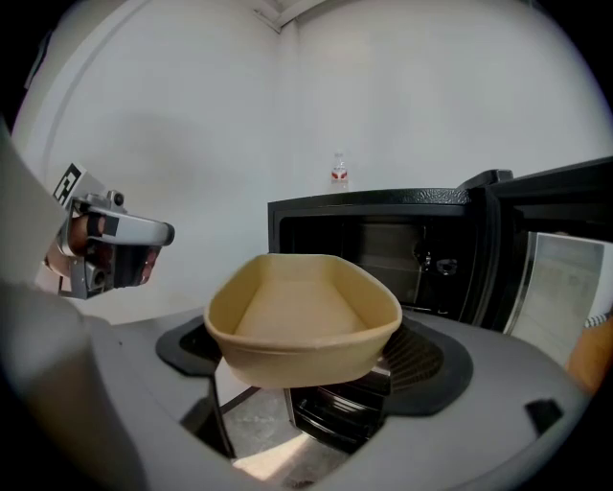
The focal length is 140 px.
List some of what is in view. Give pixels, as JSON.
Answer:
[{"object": "mini fridge", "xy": [383, 230]}, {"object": "container", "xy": [297, 308]}]

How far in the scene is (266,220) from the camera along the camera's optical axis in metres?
0.692

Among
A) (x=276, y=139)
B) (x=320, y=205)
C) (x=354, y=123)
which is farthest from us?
(x=276, y=139)

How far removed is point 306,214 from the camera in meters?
0.250

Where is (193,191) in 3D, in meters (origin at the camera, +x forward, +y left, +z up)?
(0.423, 0.403, 0.182)

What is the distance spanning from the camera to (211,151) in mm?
445

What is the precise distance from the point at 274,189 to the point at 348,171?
0.376 metres

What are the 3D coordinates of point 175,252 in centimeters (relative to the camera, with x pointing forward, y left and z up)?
(39.0, 44.4, -3.5)

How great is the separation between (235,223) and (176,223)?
227mm

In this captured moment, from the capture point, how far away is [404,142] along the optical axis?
391 mm

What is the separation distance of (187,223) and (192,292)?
0.252m

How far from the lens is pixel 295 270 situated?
15.7cm

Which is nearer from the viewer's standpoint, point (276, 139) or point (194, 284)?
point (194, 284)

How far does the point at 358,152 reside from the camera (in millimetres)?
494

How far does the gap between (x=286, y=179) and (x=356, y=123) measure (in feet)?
1.335

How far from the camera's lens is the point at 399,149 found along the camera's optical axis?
1.334 ft

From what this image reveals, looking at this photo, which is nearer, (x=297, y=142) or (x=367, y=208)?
(x=367, y=208)

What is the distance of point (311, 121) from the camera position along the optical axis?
0.584m
